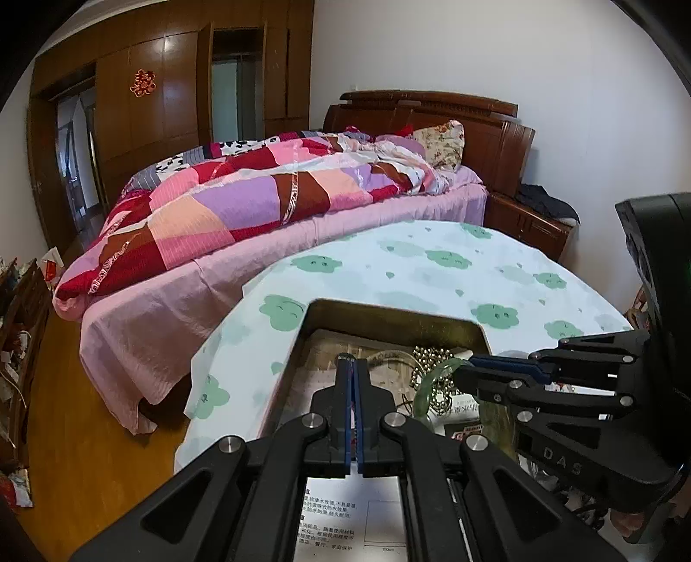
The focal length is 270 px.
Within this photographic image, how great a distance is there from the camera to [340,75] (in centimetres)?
221.3

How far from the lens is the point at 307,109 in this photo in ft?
9.274

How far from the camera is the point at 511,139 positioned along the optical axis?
3.829ft

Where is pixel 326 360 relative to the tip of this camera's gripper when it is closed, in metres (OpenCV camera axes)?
(-0.018, 0.018, 0.091)

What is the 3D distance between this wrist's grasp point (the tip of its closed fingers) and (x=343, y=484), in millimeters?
84

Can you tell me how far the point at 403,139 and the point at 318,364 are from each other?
1.603 metres

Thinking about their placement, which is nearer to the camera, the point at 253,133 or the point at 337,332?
the point at 337,332

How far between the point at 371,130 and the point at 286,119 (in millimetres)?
1470

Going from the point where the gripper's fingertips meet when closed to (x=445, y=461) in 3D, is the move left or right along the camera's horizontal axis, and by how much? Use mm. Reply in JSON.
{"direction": "right", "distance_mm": 29}

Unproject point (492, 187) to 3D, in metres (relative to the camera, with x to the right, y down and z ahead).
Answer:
(0.892, -0.682, 1.370)

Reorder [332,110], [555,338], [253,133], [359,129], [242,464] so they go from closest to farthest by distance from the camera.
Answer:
[242,464] < [555,338] < [359,129] < [332,110] < [253,133]

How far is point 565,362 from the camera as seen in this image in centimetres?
11.3

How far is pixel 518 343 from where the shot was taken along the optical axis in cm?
24.8

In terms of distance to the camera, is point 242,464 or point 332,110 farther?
point 332,110

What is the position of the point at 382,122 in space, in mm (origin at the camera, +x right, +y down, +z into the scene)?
(287, -1466, 1856)

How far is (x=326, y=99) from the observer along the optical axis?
2558mm

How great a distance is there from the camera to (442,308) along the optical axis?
291mm

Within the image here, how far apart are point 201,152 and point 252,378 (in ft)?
6.328

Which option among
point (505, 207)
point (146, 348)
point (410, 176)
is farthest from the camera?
point (505, 207)

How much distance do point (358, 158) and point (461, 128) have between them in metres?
0.821

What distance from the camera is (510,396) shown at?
10.7cm

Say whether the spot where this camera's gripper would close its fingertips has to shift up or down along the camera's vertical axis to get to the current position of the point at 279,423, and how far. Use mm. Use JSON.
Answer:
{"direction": "down", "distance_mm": 54}

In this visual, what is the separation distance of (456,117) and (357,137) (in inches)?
30.69

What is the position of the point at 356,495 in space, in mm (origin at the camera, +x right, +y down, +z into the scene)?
(5, 123, 133)

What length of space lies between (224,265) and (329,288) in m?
0.468

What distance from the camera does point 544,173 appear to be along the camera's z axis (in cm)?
123.1
